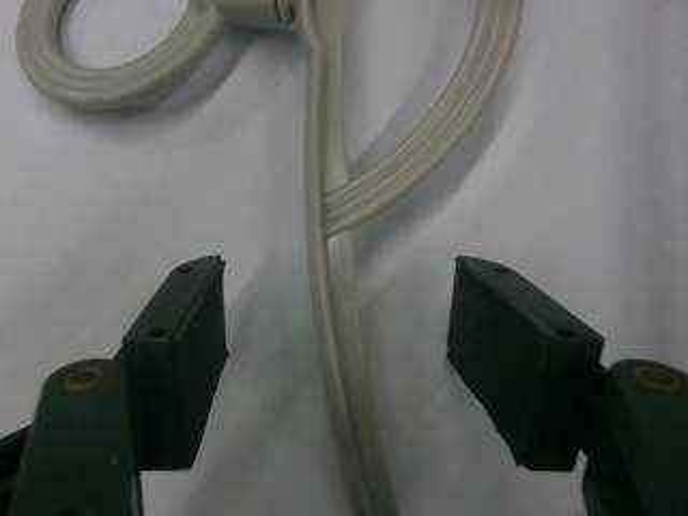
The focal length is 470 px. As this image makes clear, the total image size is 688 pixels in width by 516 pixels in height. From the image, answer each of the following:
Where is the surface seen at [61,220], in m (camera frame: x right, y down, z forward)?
(-0.074, -0.010, 0.115)

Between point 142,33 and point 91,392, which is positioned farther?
point 142,33

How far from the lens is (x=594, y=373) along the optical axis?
6.6 centimetres

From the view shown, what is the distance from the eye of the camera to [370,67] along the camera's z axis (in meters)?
0.126

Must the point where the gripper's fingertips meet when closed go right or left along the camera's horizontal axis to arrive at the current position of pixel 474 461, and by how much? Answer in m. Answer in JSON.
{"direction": "right", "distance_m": 0.029}

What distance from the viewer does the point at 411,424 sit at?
106 mm

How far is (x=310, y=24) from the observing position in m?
0.117

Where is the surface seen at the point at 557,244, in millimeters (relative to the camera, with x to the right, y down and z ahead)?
(51, -3, 116)

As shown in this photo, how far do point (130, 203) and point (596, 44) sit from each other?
12.9 centimetres

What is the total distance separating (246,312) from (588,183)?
0.089m

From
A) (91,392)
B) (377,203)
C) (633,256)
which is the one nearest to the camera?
(91,392)

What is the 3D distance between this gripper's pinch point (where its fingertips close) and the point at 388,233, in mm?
17

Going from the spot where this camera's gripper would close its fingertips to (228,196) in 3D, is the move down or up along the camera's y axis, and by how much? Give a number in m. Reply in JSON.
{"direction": "up", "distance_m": 0.022}

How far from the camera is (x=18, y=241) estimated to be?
114 mm

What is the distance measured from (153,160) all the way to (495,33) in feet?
0.285

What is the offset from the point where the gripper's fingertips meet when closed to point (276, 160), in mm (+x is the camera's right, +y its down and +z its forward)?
(-17, -32, 7)

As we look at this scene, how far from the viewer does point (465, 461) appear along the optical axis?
104 mm

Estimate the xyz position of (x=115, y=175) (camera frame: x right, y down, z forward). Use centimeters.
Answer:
(-6.1, -2.2, 11.8)

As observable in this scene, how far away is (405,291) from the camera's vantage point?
0.113 metres

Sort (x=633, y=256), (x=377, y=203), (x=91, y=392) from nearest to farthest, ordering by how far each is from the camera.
(x=91, y=392)
(x=377, y=203)
(x=633, y=256)

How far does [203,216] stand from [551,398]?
0.087m

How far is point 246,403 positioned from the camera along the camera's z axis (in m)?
0.106

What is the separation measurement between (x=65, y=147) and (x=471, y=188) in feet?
0.355

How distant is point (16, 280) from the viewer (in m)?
0.111

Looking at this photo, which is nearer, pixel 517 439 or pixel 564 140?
pixel 517 439

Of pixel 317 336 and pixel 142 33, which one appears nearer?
pixel 317 336

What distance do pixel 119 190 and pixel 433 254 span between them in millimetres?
82
